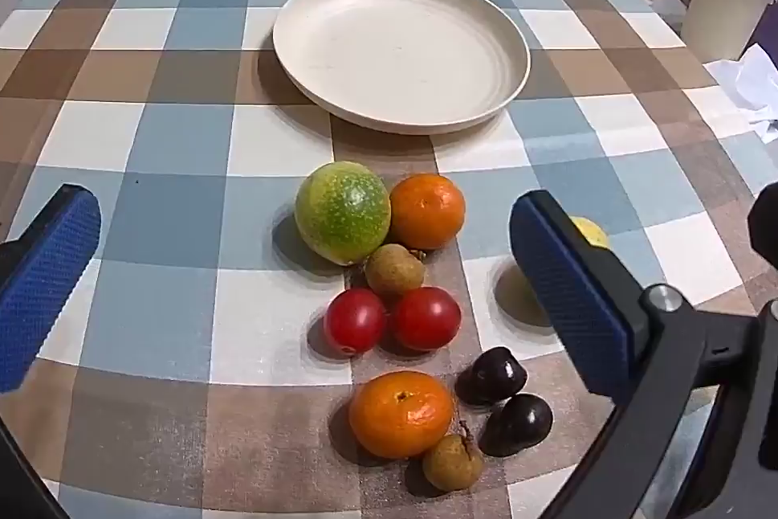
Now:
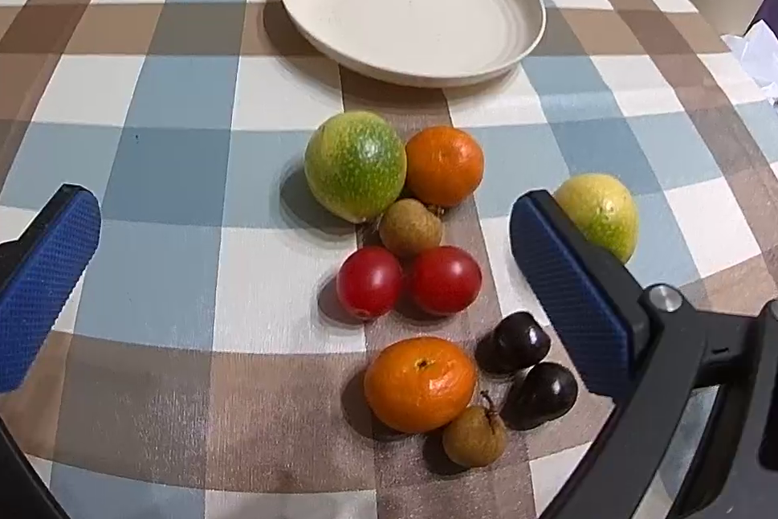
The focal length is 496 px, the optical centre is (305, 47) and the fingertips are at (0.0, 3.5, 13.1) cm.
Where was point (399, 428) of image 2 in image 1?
[381, 454]
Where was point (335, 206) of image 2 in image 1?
[323, 250]
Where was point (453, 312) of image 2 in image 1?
[434, 348]
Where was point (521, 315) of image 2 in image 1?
[499, 350]
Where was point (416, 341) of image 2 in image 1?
[397, 375]
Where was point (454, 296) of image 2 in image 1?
[434, 333]
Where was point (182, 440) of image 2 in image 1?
[180, 464]
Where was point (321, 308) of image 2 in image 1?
[310, 345]
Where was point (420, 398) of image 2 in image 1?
[399, 427]
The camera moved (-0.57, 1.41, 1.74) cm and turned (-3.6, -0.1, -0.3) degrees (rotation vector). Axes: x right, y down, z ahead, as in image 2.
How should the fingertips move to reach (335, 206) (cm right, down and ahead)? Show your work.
Match in image 1: (323, 250)
Lens distortion: too large to triangulate
Estimated depth ≈ 24.8 cm
Right of the camera ≈ 1.6 cm
Down from the camera ≈ 8.3 cm
Offset = (right, down, depth) - fingertips = (1.6, 8.3, 24.8) - (0.0, 3.5, 13.1) = (1.6, 4.8, 11.7) cm
Is that point where the fingertips would close? no
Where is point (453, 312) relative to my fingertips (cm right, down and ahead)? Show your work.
Match in image 1: (434, 348)
Lens distortion: large, but it mostly cancels out here
Without the rotation = (434, 348) rotated by (3.6, 0.1, 0.3) degrees = (429, 308)
Shift in x = 429 - 453 = -24 px
Pixels from centre = 429 - 305 = 124 px
Depth = (focal length * move right - pixels from centre * move ahead) / shift = (496 * (-0.57) - 124 * 1.74) / (-24) = (-282.72 - 215.76) / (-24) = -498.48 / (-24) = 20.8 cm
Right of the camera ≈ 7.2 cm
Down from the camera ≈ 12.9 cm
Offset = (right, down, depth) - fingertips = (7.2, 12.9, 20.8) - (0.0, 3.5, 13.1) = (7.2, 9.4, 7.7) cm
Is that point where the fingertips would close? no
